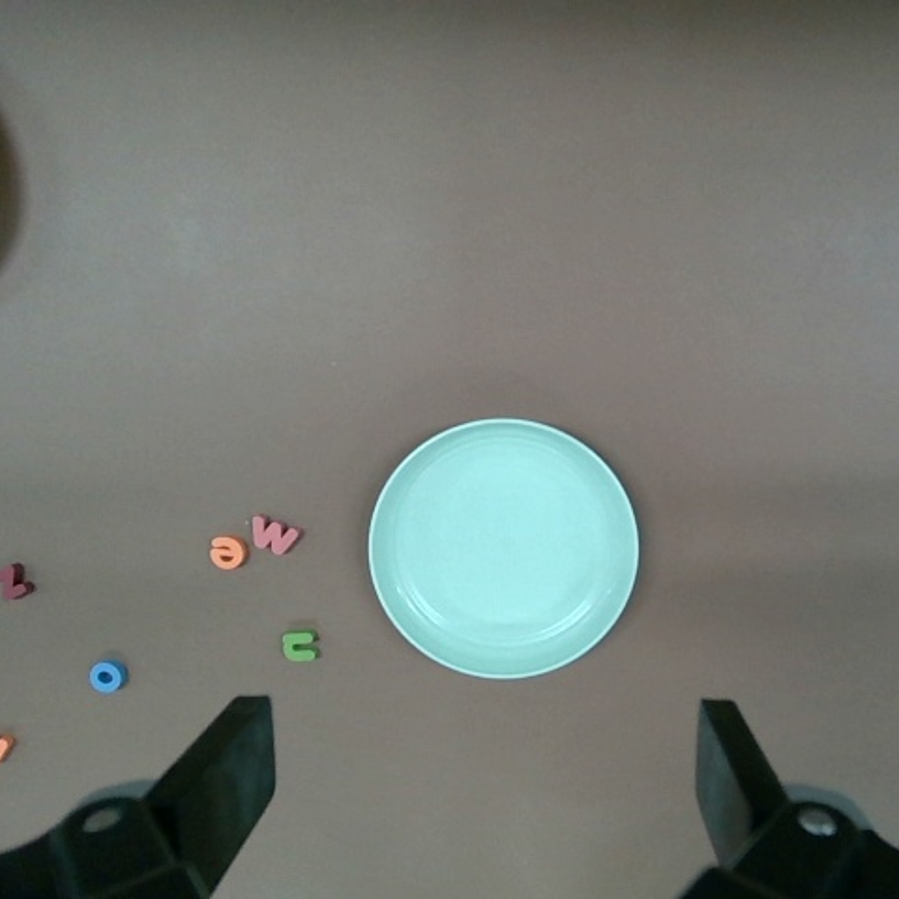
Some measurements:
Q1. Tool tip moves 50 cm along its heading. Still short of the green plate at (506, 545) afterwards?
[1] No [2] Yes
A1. 1

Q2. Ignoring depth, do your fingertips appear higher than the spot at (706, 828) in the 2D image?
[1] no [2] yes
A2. 2

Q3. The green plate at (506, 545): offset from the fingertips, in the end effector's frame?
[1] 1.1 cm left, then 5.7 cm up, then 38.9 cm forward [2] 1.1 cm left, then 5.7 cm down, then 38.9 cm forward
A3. 2

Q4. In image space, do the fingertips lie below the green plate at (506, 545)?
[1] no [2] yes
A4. 2

